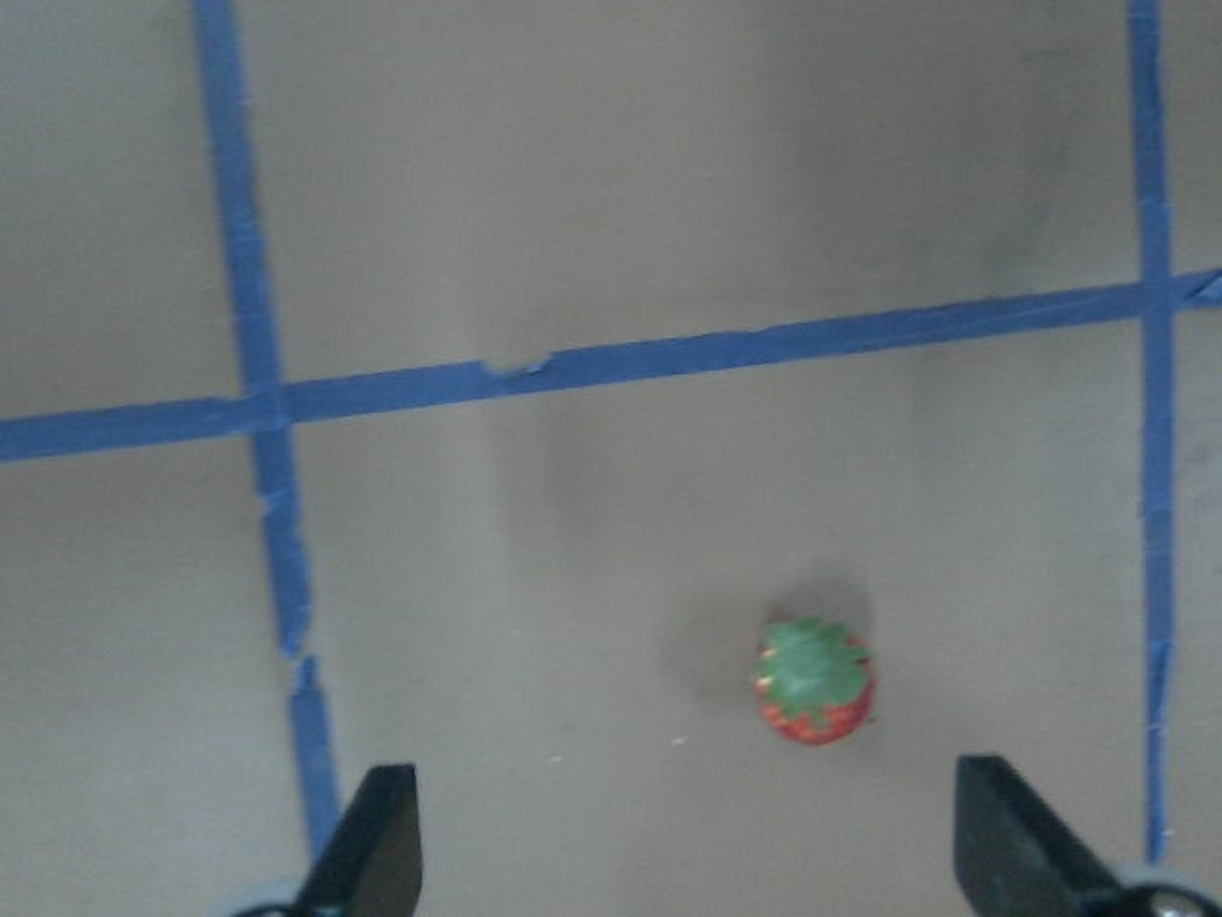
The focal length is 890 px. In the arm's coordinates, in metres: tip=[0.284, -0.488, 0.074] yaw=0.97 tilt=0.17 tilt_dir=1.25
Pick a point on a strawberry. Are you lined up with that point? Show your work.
Strawberry: at (812, 667)
Spot straight below the gripper: (615, 660)
Gap right in the picture ≈ 0.045 m
Gap up in the picture ≈ 0.003 m
Picture right, in the arm's axes = (cos(yaw), sin(yaw)) = (cos(0.97), sin(0.97)) = (0.565, 0.825)
Picture up, in the arm's axes = (-sin(yaw), cos(yaw)) = (-0.825, 0.565)
Move = gap right × picture right + gap up × picture up = 0.045 × (0.565, 0.825) + 0.003 × (-0.825, 0.565) = (0.023, 0.039) m
Goal = tip + move = (0.284, -0.488) + (0.023, 0.039) = (0.307, -0.449) m
Distance to move = √(0.023² + 0.039²) = 0.045 m
Lined up (within 0.02 m)? 0.045 ≥ 0.02, so no
